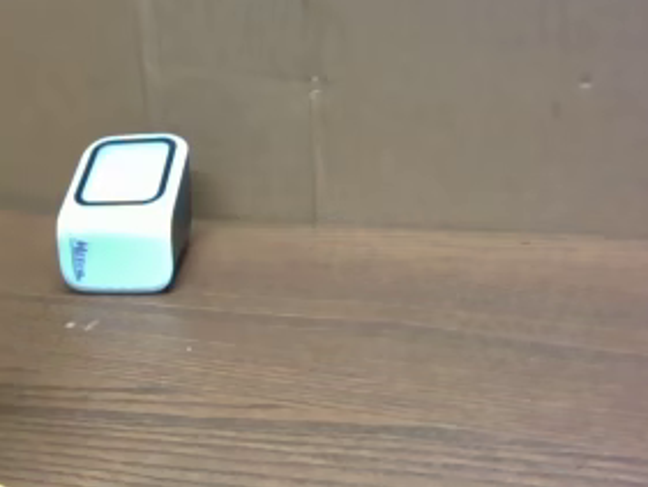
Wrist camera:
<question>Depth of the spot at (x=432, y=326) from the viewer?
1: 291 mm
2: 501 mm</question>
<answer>2: 501 mm</answer>
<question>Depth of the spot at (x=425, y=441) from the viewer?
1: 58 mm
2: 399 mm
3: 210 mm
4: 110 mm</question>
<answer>2: 399 mm</answer>
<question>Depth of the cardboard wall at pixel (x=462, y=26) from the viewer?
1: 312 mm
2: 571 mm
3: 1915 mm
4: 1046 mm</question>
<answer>2: 571 mm</answer>
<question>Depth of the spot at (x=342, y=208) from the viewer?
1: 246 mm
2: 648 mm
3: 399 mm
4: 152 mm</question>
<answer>2: 648 mm</answer>
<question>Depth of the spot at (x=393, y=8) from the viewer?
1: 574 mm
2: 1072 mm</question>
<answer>1: 574 mm</answer>
